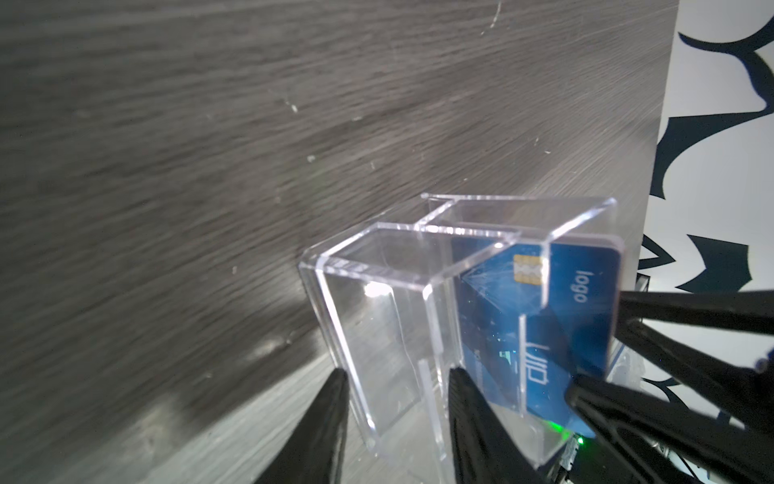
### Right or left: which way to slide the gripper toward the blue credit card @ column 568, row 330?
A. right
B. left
A

